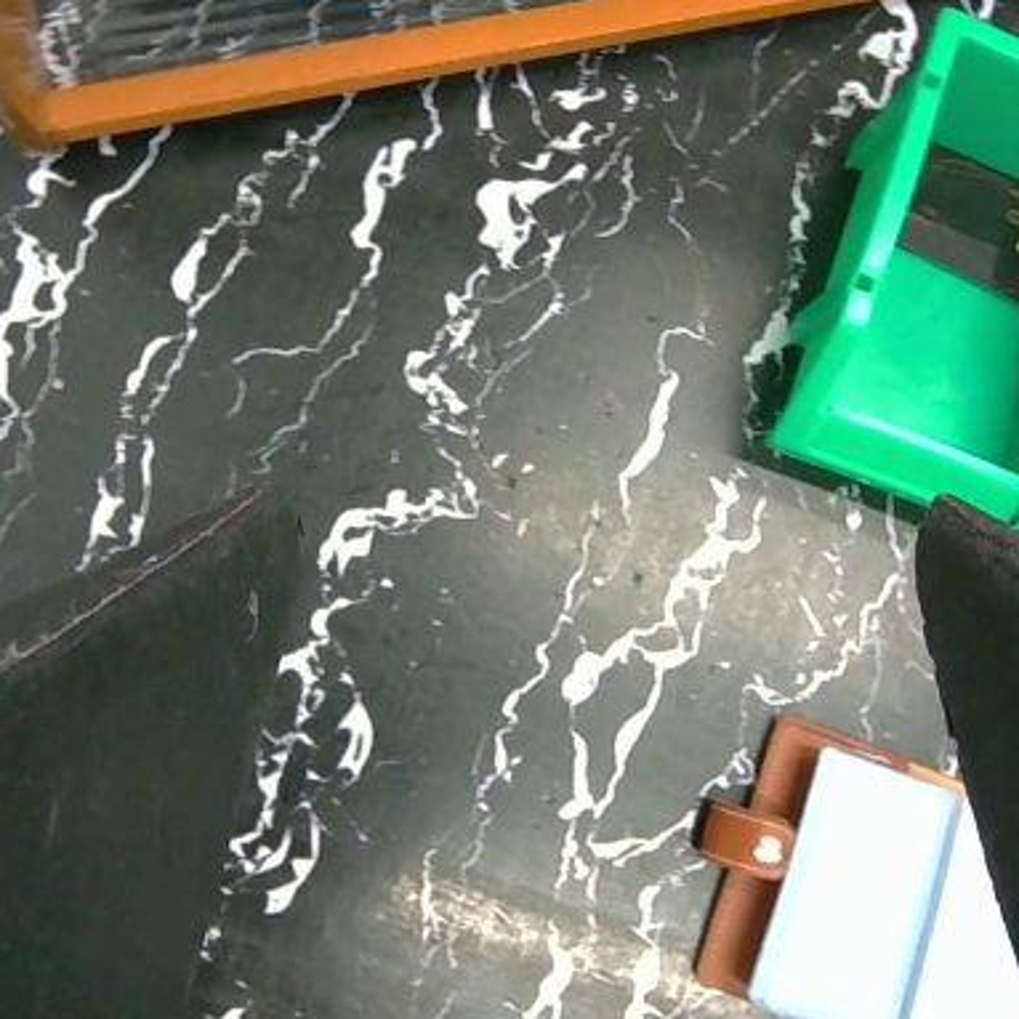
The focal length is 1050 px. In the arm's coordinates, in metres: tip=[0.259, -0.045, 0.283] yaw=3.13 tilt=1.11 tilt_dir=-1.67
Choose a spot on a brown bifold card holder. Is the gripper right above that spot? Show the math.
Brown bifold card holder: pixel (751, 842)
Going straight down, the gripper lands at: (498, 598)
Offset right in the picture ≈ 0.093 m
Offset up in the picture ≈ -0.088 m
Picture right, in the arm's axes = (cos(yaw), sin(yaw)) = (cos(3.13), sin(3.13)) = (-1.000, 0.012)
Picture up, in the arm's axes = (-sin(yaw), cos(yaw)) = (-0.012, -1.000)
Move = offset right * picture right + offset up * picture up = 0.093 * (-1.000, 0.012) + (-0.088) * (-0.012, -1.000) = (-0.092, 0.089) m
Goal = tip + move = (0.259, -0.045) + (-0.092, 0.089) = (0.167, 0.044) m
Length of the move = sqrt((-0.092)^2 + 0.089^2) = 0.128 m
Lined up (within 0.02 m)? 0.128 >= 0.02, so no
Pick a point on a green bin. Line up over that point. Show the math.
Green bin: pixel (940, 384)
Going straight down, the gripper lands at: (498, 598)
Offset right in the picture ≈ 0.188 m
Offset up in the picture ≈ 0.092 m
Picture right, in the arm's axes = (cos(yaw), sin(yaw)) = (cos(3.13), sin(3.13)) = (-1.000, 0.012)
Picture up, in the arm's axes = (-sin(yaw), cos(yaw)) = (-0.012, -1.000)
Move = offset right * picture right + offset up * picture up = 0.188 * (-1.000, 0.012) + 0.092 * (-0.012, -1.000) = (-0.189, -0.090) m
Goal = tip + move = (0.259, -0.045) + (-0.189, -0.090) = (0.070, -0.135) m
Length of the move = sqrt((-0.189)^2 + (-0.090)^2) = 0.209 m
Already lined up (within 0.02 m)? 0.209 >= 0.02, so no
